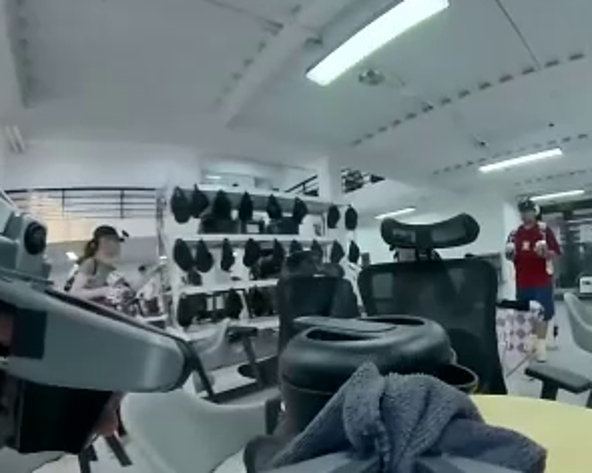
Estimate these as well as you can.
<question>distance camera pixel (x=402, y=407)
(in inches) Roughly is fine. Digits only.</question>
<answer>3</answer>
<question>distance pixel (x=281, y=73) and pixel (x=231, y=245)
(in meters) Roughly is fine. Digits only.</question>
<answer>1.67</answer>
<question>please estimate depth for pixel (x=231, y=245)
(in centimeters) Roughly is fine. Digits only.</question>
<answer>287</answer>
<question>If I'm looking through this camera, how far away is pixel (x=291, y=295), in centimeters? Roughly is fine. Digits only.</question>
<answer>177</answer>
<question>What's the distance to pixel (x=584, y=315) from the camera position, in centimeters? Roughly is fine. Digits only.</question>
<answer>111</answer>
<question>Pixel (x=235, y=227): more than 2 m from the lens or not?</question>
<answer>Yes.</answer>
